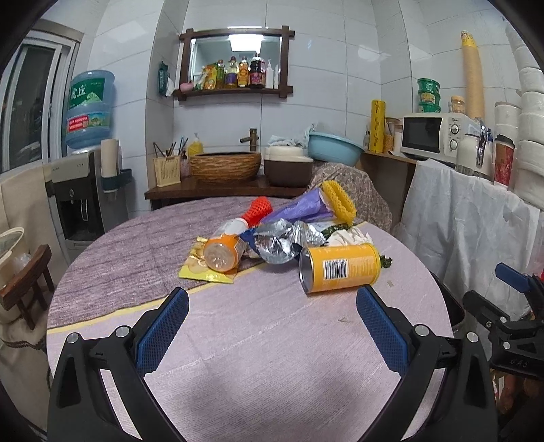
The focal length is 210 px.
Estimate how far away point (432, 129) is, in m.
0.703
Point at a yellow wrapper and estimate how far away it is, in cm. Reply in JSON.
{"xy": [193, 269], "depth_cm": 32.0}
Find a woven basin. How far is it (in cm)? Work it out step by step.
Location: (224, 167)
Endpoints: (225, 152), (226, 182)
Size in the image = sqrt((226 - 225)^2 + (182 - 152)^2) = 30 px
Physical size: about 14.1 cm
Depth = focal length * physical size / size in the image = 210 * 14.1 / 30 = 98.7 cm
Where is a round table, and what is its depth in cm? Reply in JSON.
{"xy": [238, 340], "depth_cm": 21.5}
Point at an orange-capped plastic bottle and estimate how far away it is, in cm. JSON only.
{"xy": [224, 248], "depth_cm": 30.6}
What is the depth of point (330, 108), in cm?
122.1
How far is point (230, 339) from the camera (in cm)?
21.4
